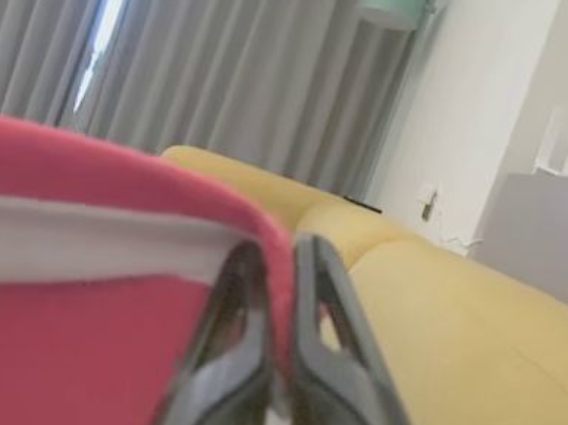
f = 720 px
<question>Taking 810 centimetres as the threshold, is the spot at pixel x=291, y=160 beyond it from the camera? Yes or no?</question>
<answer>No</answer>
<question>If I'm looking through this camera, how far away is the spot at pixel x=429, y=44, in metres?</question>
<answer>Approx. 3.221 metres</answer>
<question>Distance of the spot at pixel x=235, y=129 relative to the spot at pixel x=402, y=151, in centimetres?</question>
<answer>Approx. 96.4 centimetres</answer>
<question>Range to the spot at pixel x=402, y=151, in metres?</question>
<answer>Approx. 3.014 metres</answer>
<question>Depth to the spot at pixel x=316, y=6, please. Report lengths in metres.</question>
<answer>Approx. 3.602 metres</answer>
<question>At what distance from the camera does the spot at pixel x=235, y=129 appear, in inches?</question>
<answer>Approx. 142.3 inches</answer>
